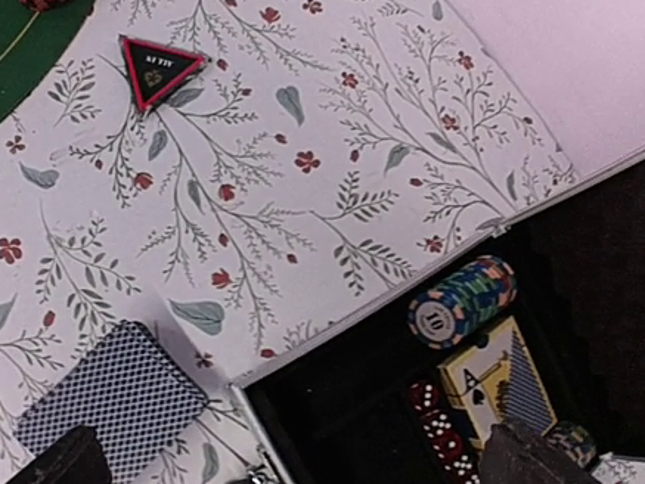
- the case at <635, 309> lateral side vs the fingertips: right
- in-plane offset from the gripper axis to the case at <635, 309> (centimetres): right 20, down 8
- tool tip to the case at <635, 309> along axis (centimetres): 13
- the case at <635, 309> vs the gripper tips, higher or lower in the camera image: higher
